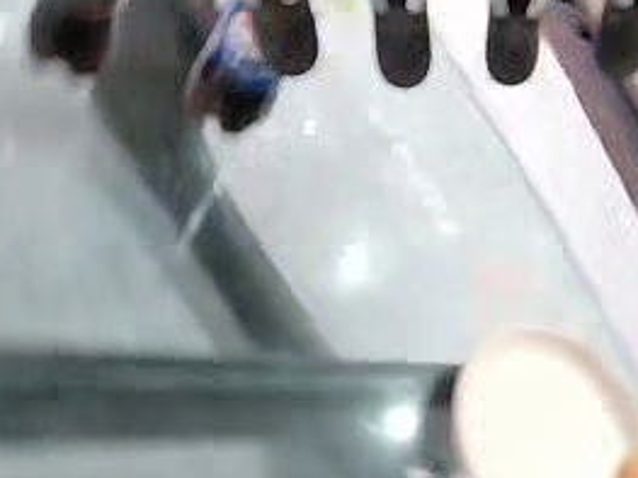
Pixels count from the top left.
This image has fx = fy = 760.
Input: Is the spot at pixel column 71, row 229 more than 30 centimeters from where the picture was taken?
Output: yes
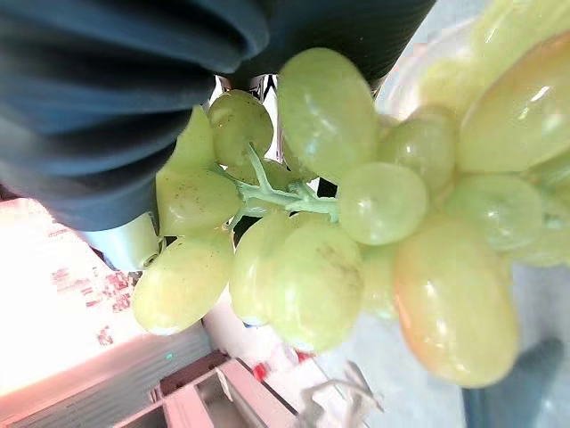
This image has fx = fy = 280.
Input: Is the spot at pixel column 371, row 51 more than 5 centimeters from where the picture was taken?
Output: yes
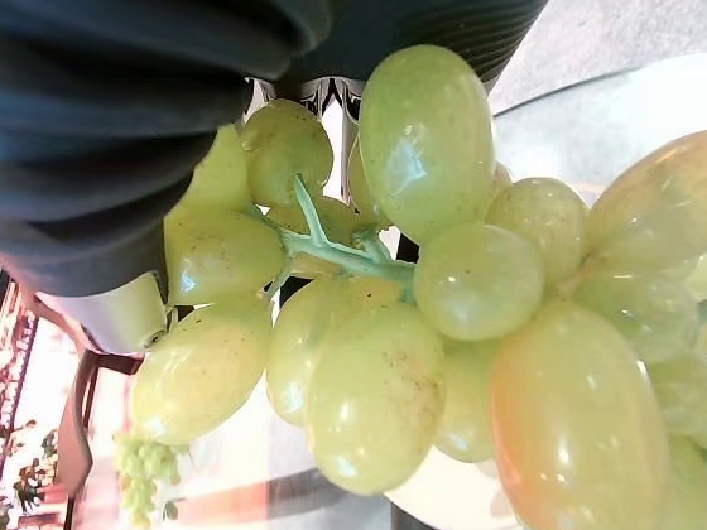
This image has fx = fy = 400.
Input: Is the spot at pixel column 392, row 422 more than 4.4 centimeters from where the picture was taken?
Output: yes
